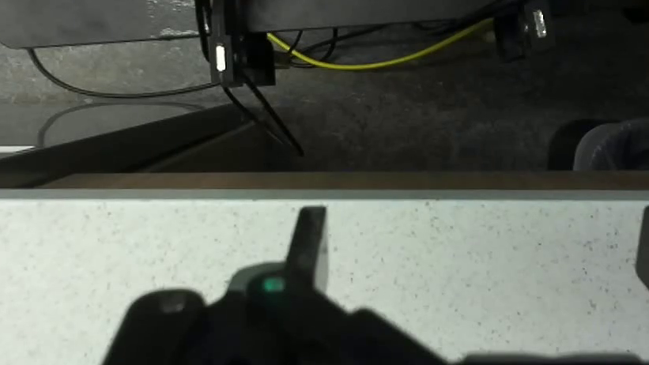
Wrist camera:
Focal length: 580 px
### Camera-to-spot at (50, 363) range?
About 38.3 centimeters from the camera.

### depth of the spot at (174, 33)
That's 46.0 centimeters.

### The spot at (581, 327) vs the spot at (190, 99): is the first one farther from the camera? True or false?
false

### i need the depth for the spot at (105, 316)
The depth is 37.3 centimeters.

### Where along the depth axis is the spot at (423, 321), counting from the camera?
The camera is 34.5 centimeters from the spot at (423, 321).

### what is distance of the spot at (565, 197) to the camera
Maybe 32.5 centimeters.

